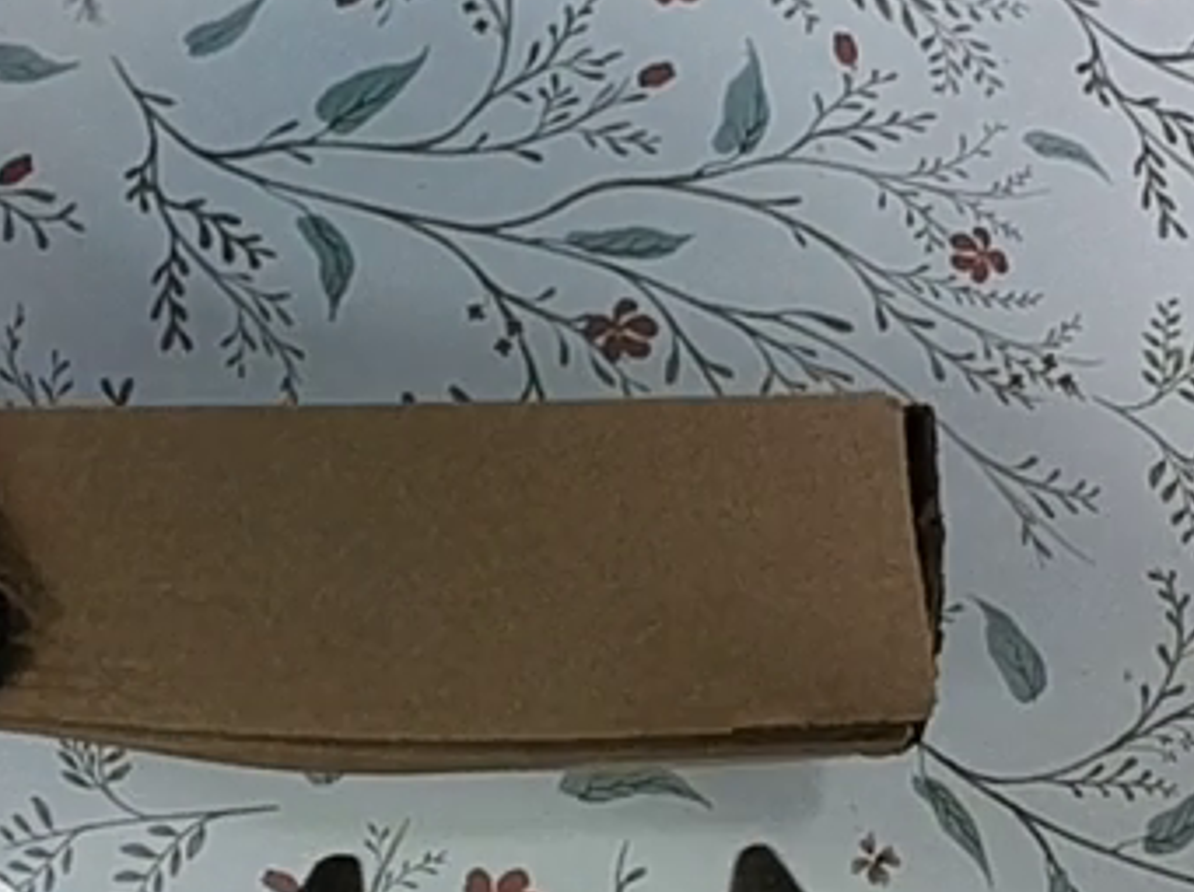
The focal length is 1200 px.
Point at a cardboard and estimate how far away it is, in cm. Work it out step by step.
Pixel: (376, 589)
Endpoints: (376, 406), (382, 767)
Apparent size = √((382 - 376)² + (767 - 406)²) = 361 px
True size ≈ 5.3 cm
Distance from the camera = focal length × true size / apparent size = 1200 × 5.3 / 361 = 17.6 cm
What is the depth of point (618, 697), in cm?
16.0
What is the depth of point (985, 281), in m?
0.271
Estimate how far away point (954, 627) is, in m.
0.246
